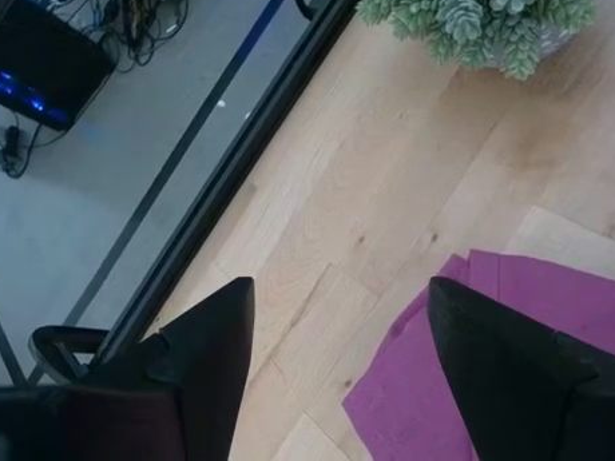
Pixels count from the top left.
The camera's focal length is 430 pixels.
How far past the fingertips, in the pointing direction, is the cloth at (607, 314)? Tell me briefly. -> Roughly 74 millimeters.
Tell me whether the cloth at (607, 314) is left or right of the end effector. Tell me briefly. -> Right, as far as I can tell.
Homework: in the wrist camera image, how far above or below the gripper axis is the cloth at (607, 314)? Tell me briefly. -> Approximately 50 millimeters down.
